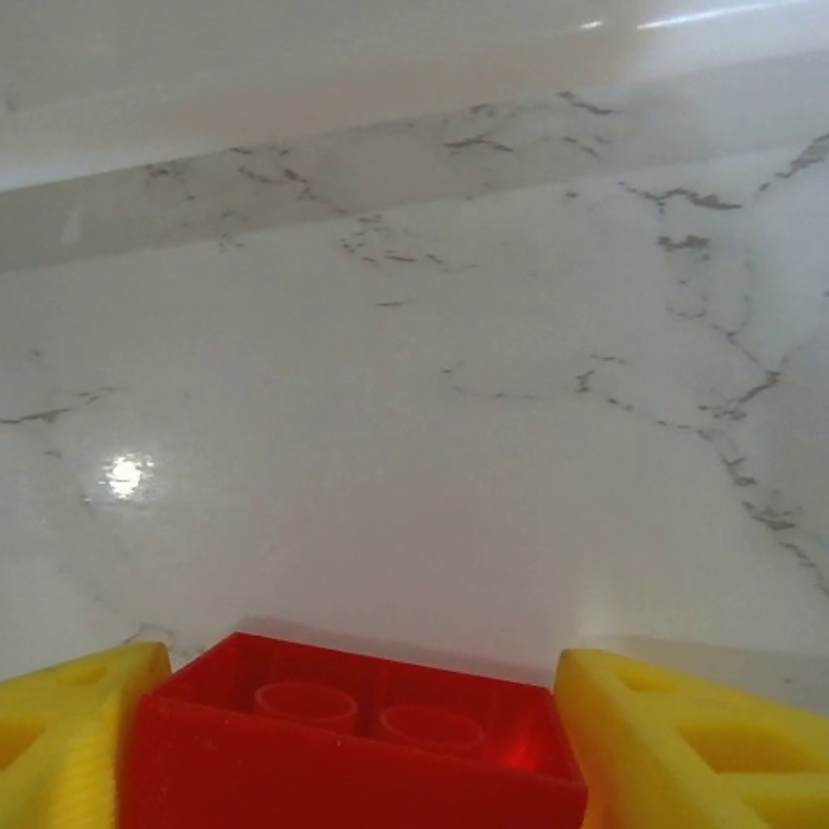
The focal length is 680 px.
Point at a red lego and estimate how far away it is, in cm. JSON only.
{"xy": [275, 734], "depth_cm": 6.9}
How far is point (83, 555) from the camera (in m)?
0.109
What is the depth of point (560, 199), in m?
0.101
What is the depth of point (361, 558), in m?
0.102
